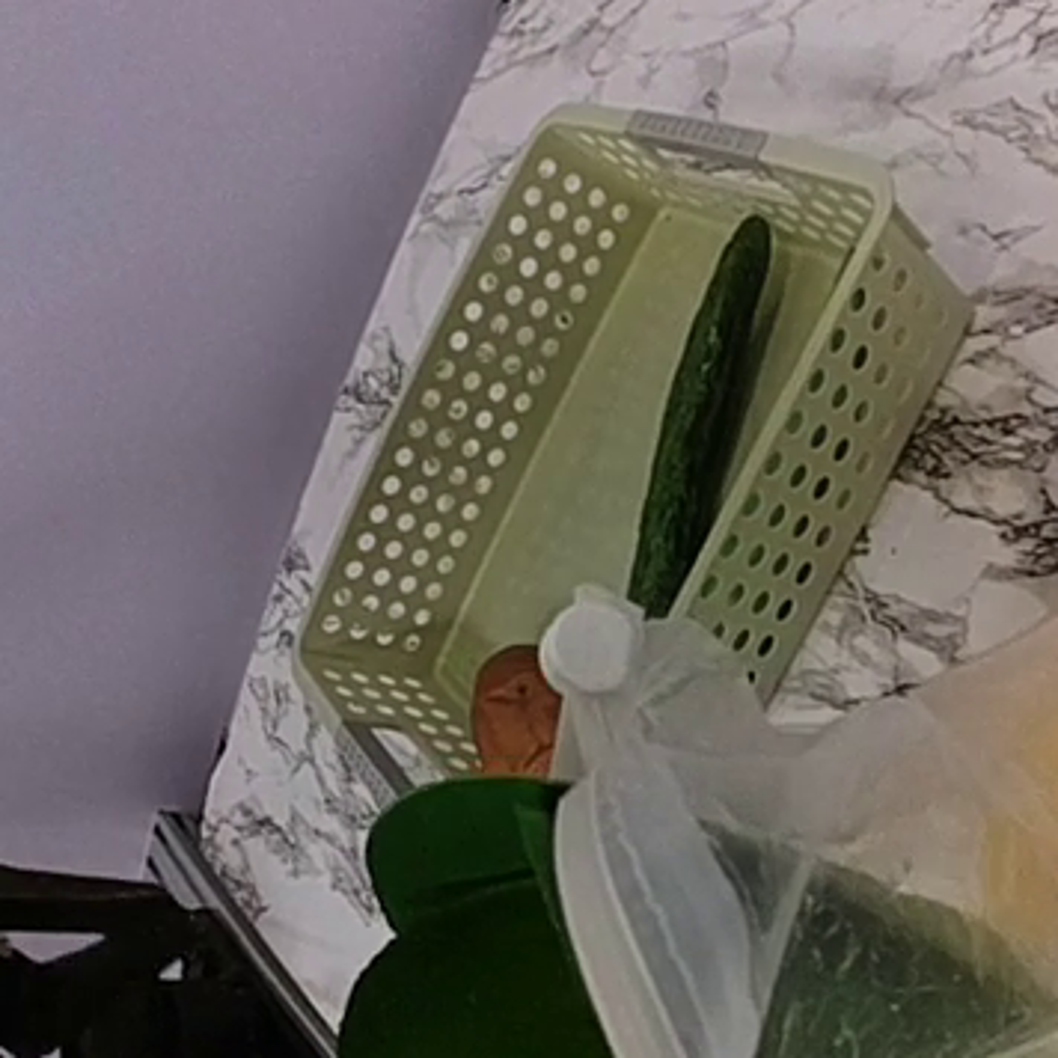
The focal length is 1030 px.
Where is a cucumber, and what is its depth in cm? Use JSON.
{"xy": [705, 408], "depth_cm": 40.9}
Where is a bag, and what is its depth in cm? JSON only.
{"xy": [1050, 937], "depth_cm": 25.2}
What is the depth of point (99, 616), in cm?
66.6
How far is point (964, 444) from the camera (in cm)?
35.7
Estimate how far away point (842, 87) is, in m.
0.427
